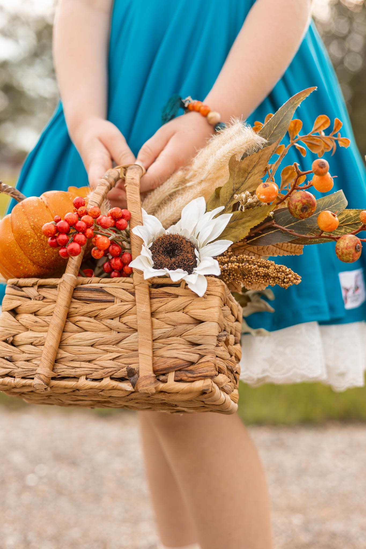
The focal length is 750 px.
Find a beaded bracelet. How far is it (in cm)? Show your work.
Location: (191, 107)
Opposite edges: (166, 105), (225, 124)
Size in the image = √((225 - 166)² + (124 - 105)²) = 62 px
Physical size ≈ 6.4 cm
Distance = focal length × physical size / size in the image = 750 × 6.4 / 62 = 77.4 cm
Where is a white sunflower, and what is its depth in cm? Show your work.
Location: (183, 246)
Opposite edges: (130, 266), (228, 222)
Size in the image = √((228 - 130)² + (266 - 222)²) = 107 px
Physical size ≈ 9.0 cm
Distance = focal length × physical size / size in the image = 750 × 9.0 / 107 = 63.1 cm
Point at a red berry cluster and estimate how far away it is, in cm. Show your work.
Location: (95, 232)
Opposite edges: (46, 223), (132, 257)
Size in the image = √((132 - 46)² + (257 - 223)²) = 92 px
Physical size ≈ 7.8 cm
Distance = focal length × physical size / size in the image = 750 × 7.8 / 92 = 63.6 cm
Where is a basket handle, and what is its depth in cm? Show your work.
Location: (138, 282)
Opposite edges: (46, 388), (130, 166)
Size in the image = √((130 - 46)² + (388 - 166)²) = 237 px
Physical size ≈ 19.9 cm
Distance = focal length × physical size / size in the image = 750 × 19.9 / 237 = 63.0 cm
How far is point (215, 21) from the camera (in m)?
0.828
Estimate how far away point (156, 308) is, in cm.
62.1
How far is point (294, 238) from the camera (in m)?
0.634
